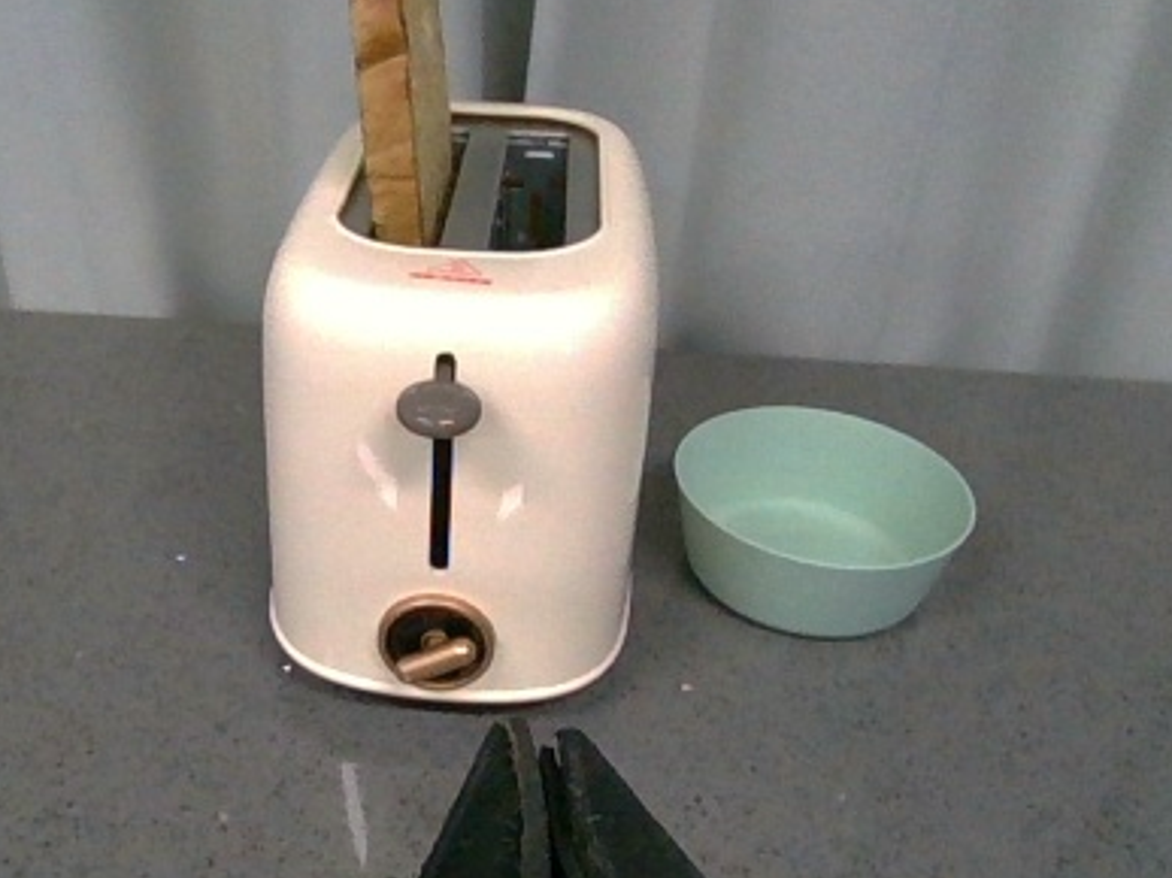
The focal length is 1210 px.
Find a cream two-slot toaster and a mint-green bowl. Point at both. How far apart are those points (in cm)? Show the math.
Cream two-slot toaster: pixel (452, 407), depth ≈ 33.7 cm
Mint-green bowl: pixel (822, 519), depth ≈ 54.4 cm
Gap across the image ≈ 17.5 cm
Depth gap = 54.4 - 33.7 = 20.7 cm
Total distance = √(gap across the image² + depth gap²) = √(17.5² + 20.7²) = 27.1 cm
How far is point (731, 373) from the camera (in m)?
0.688
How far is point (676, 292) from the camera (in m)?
0.692
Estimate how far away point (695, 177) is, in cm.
65.3
